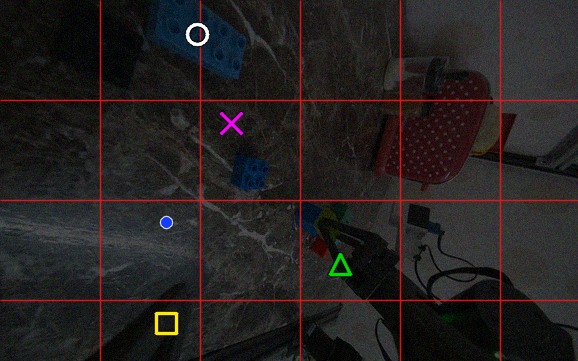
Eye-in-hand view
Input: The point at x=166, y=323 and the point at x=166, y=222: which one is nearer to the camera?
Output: The closer one is the point at x=166, y=323.
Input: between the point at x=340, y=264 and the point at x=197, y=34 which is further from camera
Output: The point at x=340, y=264 is deeper.
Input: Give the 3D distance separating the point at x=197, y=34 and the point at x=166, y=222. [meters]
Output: Around 0.143m, point to point.
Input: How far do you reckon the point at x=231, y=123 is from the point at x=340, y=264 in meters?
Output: Approximately 0.198m.
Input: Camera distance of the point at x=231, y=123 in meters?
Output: I'd say 0.202m.
